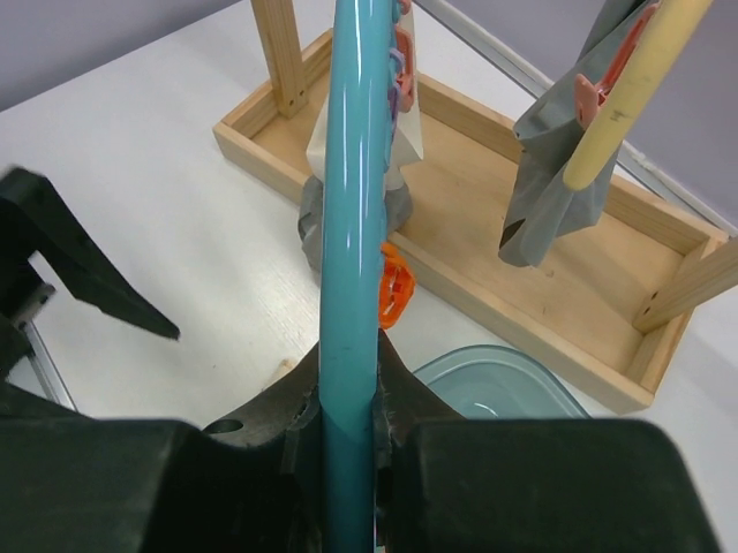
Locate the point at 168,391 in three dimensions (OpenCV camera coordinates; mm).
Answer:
(-212, 116, 473)

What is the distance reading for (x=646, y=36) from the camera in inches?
5.34

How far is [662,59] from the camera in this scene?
13.5 centimetres

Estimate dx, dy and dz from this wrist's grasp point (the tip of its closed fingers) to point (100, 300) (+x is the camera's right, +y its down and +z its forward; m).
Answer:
(-0.162, -0.007, 0.130)

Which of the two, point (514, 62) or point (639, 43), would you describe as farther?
point (514, 62)

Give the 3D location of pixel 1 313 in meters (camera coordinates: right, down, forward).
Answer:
(-0.210, 0.019, 0.256)

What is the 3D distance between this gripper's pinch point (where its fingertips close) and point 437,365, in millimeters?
265

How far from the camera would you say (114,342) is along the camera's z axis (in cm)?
49.4

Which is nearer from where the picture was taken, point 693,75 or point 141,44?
point 693,75

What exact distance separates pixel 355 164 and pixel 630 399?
44.6cm

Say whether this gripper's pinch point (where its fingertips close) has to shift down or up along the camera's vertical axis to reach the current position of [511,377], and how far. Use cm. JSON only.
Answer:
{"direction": "down", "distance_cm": 7.1}

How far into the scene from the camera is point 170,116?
629 millimetres

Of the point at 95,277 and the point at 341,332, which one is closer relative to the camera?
the point at 341,332

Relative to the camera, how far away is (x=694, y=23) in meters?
0.13

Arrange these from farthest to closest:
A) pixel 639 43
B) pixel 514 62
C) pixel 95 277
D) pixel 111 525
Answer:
1. pixel 514 62
2. pixel 95 277
3. pixel 639 43
4. pixel 111 525

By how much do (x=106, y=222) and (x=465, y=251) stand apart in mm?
440

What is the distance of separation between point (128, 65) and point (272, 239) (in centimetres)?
38.4

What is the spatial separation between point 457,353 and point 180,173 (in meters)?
0.42

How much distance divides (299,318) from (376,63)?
43.4 centimetres

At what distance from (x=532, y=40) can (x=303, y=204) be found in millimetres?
443

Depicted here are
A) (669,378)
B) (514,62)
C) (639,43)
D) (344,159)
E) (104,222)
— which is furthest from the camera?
(514,62)

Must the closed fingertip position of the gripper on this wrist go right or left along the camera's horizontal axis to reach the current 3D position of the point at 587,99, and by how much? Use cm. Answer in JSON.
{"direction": "right", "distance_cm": 11.6}

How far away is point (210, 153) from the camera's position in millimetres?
603

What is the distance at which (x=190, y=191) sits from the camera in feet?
1.90

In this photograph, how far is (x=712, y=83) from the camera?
1.659 feet

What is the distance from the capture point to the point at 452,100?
0.58m

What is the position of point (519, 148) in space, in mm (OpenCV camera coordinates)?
(188, -168, 577)
